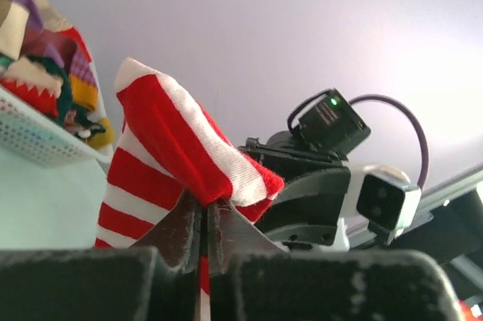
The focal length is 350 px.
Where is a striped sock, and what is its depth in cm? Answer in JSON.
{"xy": [166, 140], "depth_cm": 13.0}
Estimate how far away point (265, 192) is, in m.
0.14
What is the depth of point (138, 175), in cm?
14.9
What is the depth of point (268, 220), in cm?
29.2
